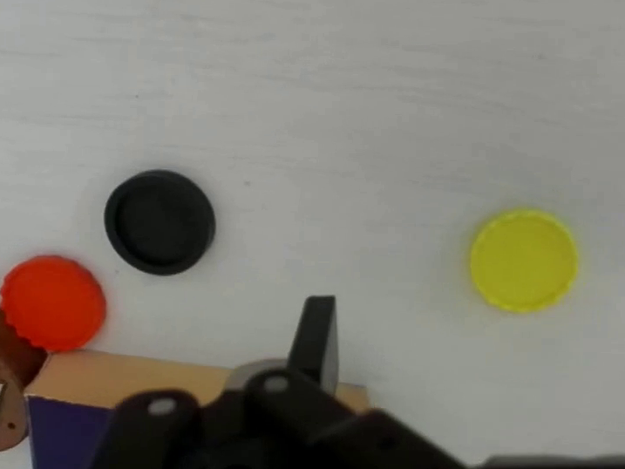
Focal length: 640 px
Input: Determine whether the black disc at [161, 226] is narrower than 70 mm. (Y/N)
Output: Y
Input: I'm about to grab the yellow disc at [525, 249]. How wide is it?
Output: 31 mm
